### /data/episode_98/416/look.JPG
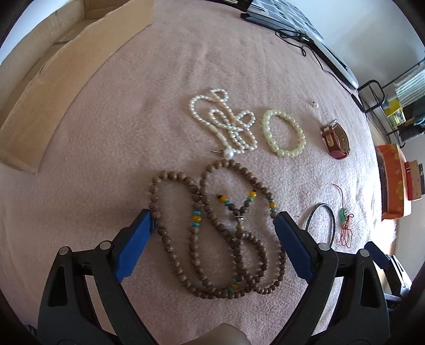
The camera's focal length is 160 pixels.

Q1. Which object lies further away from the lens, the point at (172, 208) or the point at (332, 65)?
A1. point at (332, 65)

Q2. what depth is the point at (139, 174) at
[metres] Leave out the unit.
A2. 0.116

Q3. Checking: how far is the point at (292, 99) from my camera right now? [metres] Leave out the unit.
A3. 0.193

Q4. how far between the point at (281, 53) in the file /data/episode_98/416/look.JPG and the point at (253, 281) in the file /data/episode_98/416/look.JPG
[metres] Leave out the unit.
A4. 0.344

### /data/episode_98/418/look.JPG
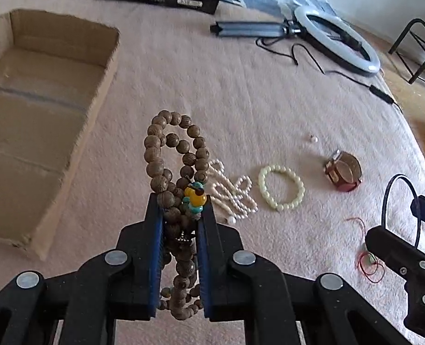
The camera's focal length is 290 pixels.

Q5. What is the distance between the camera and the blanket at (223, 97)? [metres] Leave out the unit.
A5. 0.370

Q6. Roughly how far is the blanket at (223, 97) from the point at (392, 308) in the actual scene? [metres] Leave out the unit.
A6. 0.372

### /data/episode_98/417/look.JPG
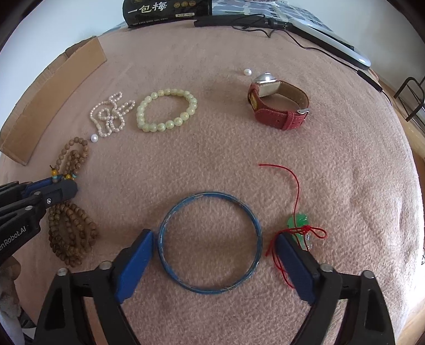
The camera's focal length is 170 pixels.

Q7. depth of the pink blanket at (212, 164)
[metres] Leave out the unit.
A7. 0.127

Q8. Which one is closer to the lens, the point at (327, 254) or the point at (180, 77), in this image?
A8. point at (327, 254)

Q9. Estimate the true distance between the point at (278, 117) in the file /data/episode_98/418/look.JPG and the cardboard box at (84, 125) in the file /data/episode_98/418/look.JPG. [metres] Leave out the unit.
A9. 0.264

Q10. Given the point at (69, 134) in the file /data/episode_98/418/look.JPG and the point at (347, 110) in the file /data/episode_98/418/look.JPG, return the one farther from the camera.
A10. point at (347, 110) in the file /data/episode_98/418/look.JPG

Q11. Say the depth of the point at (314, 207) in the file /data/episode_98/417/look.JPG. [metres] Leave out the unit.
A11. 0.112

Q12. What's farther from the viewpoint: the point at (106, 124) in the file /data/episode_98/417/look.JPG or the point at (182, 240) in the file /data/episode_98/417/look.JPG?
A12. point at (106, 124) in the file /data/episode_98/417/look.JPG

